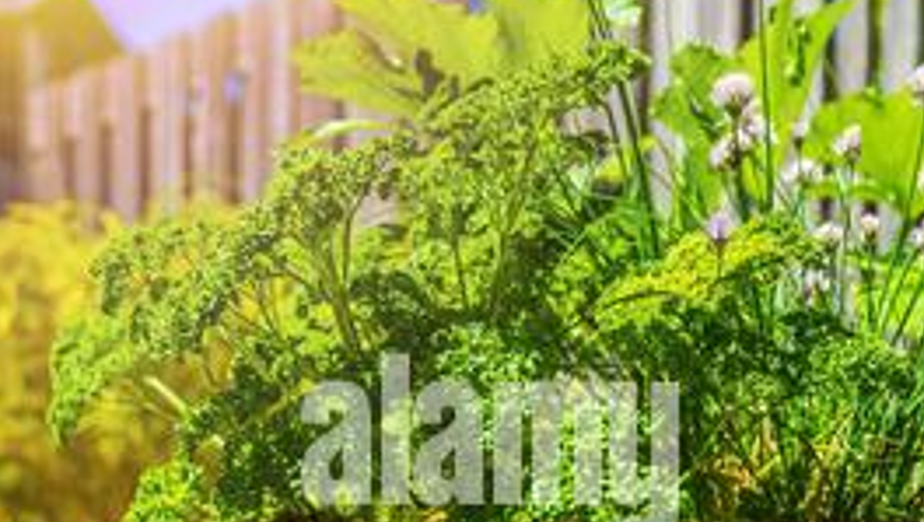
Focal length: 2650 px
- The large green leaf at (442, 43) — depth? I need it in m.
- Approximately 2.83 meters.
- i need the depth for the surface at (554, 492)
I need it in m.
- Approximately 2.55 meters.
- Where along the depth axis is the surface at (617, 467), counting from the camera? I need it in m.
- Approximately 2.55 meters.
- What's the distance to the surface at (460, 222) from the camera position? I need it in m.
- Approximately 2.64 meters.
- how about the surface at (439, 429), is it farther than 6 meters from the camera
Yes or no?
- No.
